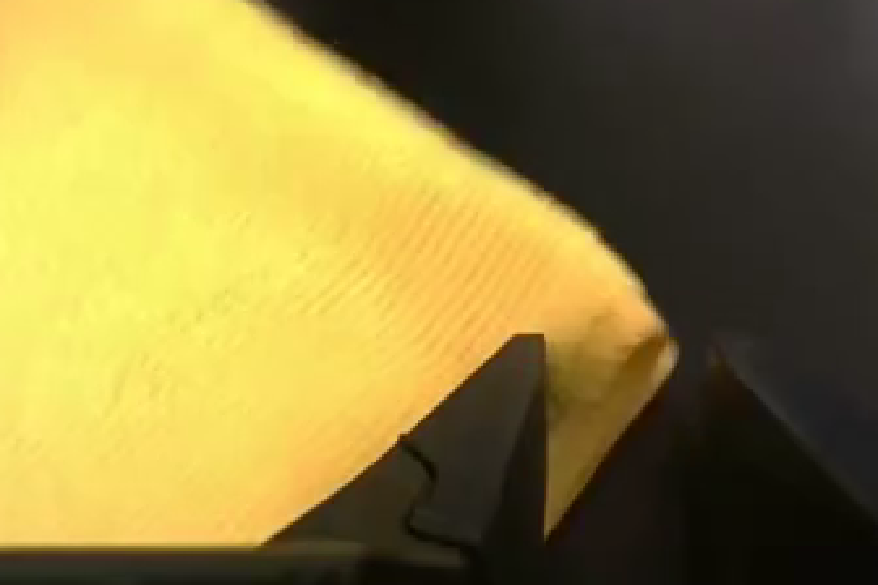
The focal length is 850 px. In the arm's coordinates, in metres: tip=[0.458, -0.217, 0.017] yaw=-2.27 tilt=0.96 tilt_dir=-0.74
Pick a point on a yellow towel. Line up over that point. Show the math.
Yellow towel: at (116, 262)
Where the gripper would land: (626, 385)
Error right in the image ≈ -0.072 m
Error up in the image ≈ 0.018 m
Image right, in the arm's axes = (cos(yaw), sin(yaw)) = (cos(-2.27), sin(-2.27)) = (-0.644, -0.765)
Image up, in the arm's axes = (-sin(yaw), cos(yaw)) = (0.765, -0.644)
Move = error right × image right + error up × image up = -0.072 × (-0.644, -0.765) + 0.018 × (0.765, -0.644) = (0.060, 0.043) m
Goal = tip + move = (0.458, -0.217) + (0.060, 0.043) = (0.518, -0.174) m
Distance to move = √(0.060² + 0.043²) = 0.074 m
Lined up before the move (within 0.02 m)? 0.074 ≥ 0.02, so no
